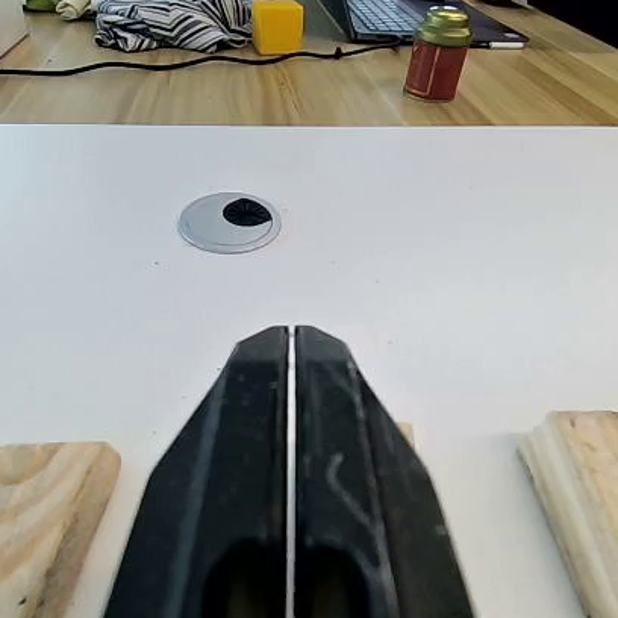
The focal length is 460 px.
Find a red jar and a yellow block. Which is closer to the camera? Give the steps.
Red jar: at (443, 38), depth ≈ 43.0 cm
Yellow block: at (277, 17), depth ≈ 52.4 cm
Comparison: 43.0 < 52.4
Closer to the camera: red jar
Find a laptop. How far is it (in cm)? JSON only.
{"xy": [368, 9], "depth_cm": 67.4}
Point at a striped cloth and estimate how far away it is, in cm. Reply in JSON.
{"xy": [167, 8], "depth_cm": 52.8}
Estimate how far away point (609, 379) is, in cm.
20.7
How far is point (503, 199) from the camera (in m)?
0.312
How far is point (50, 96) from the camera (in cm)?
42.2
